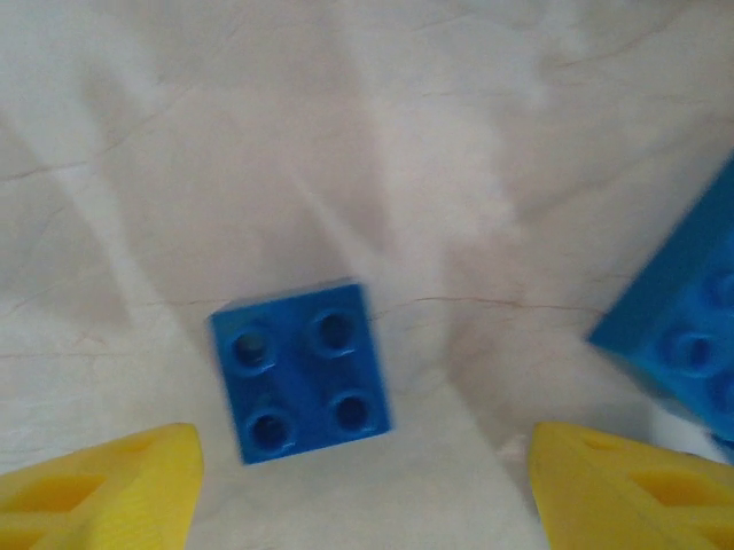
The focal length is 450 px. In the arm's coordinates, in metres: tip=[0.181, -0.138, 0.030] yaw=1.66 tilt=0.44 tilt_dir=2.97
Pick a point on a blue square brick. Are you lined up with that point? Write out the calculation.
Blue square brick: pixel (301, 369)
Spot straight below the gripper: (364, 446)
Error right in the picture: about -0.013 m
Error up in the picture: about 0.016 m
Picture right, in the arm's axes = (cos(yaw), sin(yaw)) = (cos(1.66), sin(1.66)) = (-0.089, 0.996)
Picture up, in the arm's axes = (-sin(yaw), cos(yaw)) = (-0.996, -0.089)
Move = error right * picture right + error up * picture up = -0.013 * (-0.089, 0.996) + 0.016 * (-0.996, -0.089) = (-0.015, -0.014) m
New position = tip + move = (0.181, -0.138) + (-0.015, -0.014) = (0.166, -0.152) m
Distance to move = sqrt((-0.015)^2 + (-0.014)^2) = 0.021 m
Lined up (within 0.02 m)? 0.021 >= 0.02, so no
